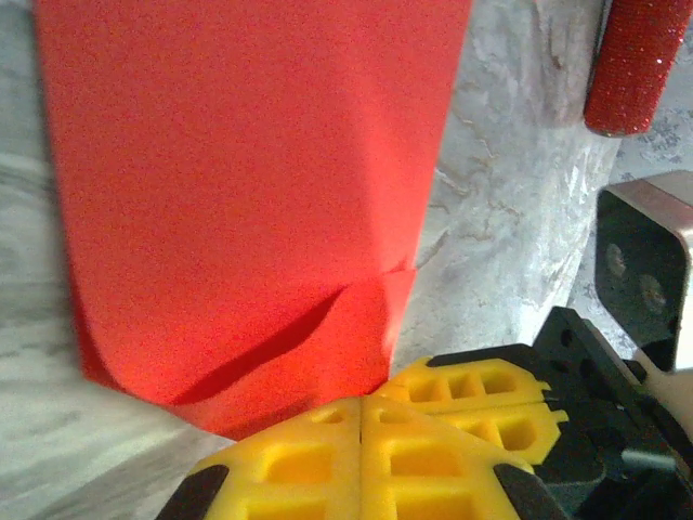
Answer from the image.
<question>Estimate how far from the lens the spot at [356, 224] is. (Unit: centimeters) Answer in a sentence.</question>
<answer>The camera is separated from the spot at [356, 224] by 10.5 centimeters.</answer>
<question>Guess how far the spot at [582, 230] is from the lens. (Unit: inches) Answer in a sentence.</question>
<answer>From the lens, the spot at [582, 230] is about 18.3 inches away.</answer>
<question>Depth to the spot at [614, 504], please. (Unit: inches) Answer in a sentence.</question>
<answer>From the viewpoint of this photo, the spot at [614, 504] is 4.6 inches away.</answer>
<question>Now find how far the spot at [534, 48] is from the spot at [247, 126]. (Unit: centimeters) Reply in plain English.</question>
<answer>Straight-line distance, the spot at [247, 126] to the spot at [534, 48]: 15.0 centimeters.</answer>
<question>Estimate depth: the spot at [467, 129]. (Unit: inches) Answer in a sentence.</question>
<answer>The camera sees the spot at [467, 129] at a depth of 5.7 inches.</answer>
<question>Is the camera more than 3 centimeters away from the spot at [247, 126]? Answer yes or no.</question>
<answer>yes</answer>
